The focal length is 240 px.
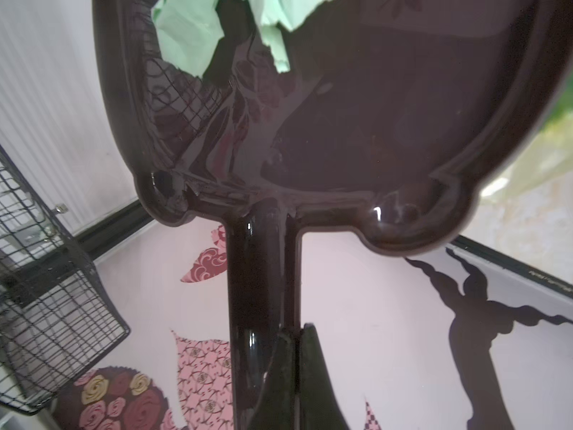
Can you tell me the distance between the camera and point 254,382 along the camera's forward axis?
0.327ft

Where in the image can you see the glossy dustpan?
(374,130)

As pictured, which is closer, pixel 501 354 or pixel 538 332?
pixel 501 354

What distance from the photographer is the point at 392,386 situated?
0.28m

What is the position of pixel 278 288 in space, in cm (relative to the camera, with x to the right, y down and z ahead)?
(-0.3, 2.5, 9.2)

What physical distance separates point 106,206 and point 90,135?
10.5 cm

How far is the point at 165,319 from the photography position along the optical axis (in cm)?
31.2

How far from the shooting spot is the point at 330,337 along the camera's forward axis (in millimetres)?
315

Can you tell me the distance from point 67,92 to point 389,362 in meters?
0.50

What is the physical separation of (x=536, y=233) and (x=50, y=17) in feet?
2.02

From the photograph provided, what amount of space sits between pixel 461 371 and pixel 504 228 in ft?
0.60

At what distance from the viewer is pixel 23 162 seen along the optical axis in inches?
11.36

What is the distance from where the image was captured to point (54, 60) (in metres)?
0.27

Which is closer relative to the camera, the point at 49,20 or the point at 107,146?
the point at 49,20

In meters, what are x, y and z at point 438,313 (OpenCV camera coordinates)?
(0.223, 0.133, 0.349)

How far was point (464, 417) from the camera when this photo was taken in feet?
0.88

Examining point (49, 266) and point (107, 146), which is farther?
point (107, 146)

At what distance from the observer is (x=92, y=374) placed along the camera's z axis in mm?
268
